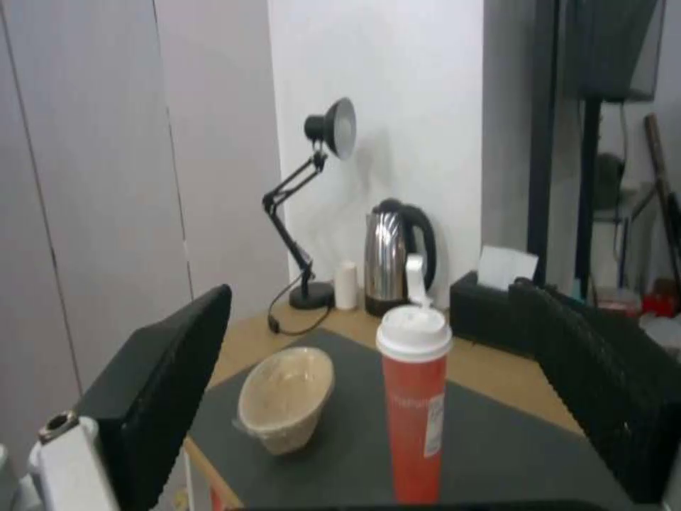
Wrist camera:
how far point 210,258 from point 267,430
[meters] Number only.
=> 1.017
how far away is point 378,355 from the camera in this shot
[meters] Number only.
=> 0.789
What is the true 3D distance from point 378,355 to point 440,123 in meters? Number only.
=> 0.480
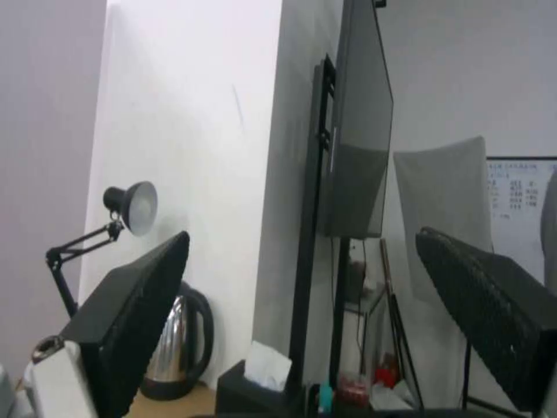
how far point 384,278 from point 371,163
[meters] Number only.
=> 1.824
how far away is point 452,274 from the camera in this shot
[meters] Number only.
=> 0.104
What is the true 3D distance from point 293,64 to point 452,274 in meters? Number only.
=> 0.918
